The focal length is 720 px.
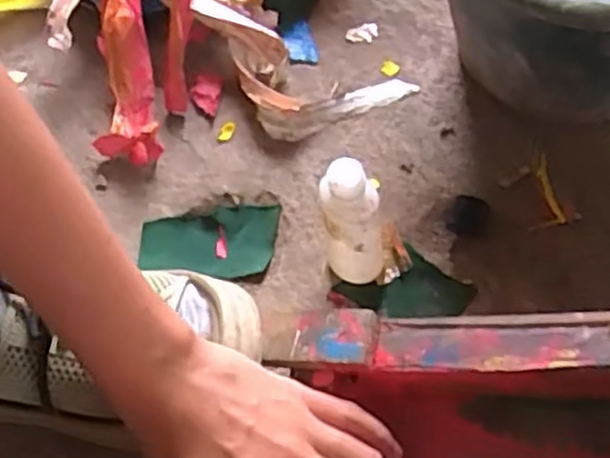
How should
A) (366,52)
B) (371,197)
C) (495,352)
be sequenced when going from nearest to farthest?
1. (495,352)
2. (371,197)
3. (366,52)

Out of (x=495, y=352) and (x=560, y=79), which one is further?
(x=560, y=79)

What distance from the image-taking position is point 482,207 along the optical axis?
1.495 feet

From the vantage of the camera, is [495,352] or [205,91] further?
[205,91]

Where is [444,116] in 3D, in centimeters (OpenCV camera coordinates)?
(10.2, -8.2, 51.8)

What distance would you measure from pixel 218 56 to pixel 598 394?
379mm

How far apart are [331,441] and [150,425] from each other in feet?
0.274

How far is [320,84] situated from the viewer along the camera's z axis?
1.786 ft

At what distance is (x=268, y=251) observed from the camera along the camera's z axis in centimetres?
48.2

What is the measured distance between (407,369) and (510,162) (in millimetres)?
191

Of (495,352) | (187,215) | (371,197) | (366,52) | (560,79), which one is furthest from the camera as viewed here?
(366,52)

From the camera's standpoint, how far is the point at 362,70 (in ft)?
1.798

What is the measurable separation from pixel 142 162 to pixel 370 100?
172mm

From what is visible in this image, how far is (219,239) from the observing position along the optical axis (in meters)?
0.499

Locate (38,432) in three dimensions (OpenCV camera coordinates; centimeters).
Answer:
(-15.2, 11.7, 42.4)

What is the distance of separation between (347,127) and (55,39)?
0.222 m

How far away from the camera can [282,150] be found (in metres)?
0.521

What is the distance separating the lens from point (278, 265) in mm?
474

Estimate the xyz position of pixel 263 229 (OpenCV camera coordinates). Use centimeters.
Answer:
(-2.8, 0.1, 49.2)

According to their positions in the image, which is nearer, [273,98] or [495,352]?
[495,352]

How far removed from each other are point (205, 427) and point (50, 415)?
0.403ft

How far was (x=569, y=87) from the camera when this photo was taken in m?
0.452

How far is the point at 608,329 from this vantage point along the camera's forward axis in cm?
31.7
